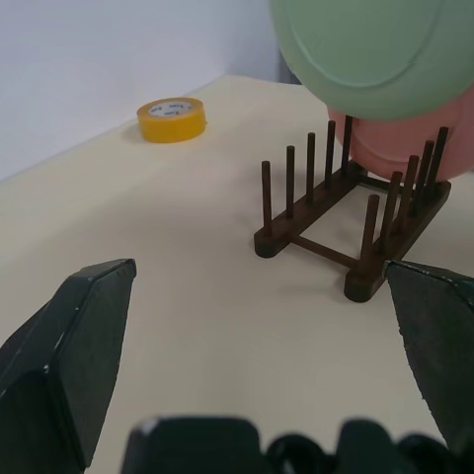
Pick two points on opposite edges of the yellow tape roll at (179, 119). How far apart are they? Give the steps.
True span: about 10.2 cm
Edges: (139, 123), (204, 117)
Apparent span = sqrt((204 - 139)^2 + (123 - 117)^2) = 65 px
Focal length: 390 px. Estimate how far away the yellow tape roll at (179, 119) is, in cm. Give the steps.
Distance from the camera = focal length * true span / apparent span = 390 * 10.2 / 65 = 61.2 cm
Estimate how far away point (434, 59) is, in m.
0.264
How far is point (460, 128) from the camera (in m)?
0.333
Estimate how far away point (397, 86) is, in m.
0.287
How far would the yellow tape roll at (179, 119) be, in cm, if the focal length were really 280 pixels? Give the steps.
Distance from the camera = focal length * true span / apparent span = 280 * 10.2 / 65 = 43.9 cm
